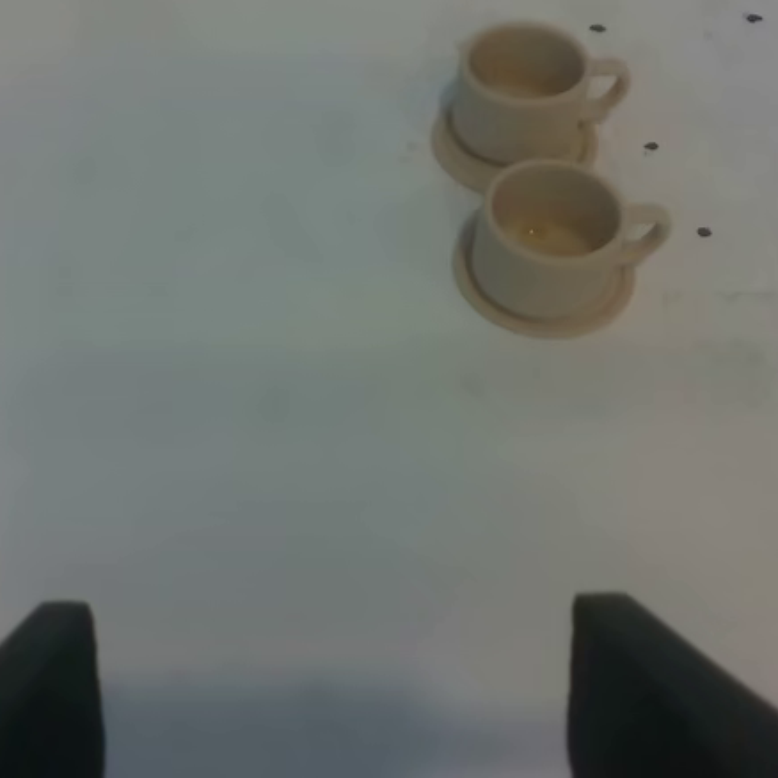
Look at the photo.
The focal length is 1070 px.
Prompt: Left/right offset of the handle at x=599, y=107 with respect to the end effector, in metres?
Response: My estimate is 0.126 m right.

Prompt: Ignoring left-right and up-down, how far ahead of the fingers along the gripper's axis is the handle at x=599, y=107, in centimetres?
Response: That'd be 35.8 cm.

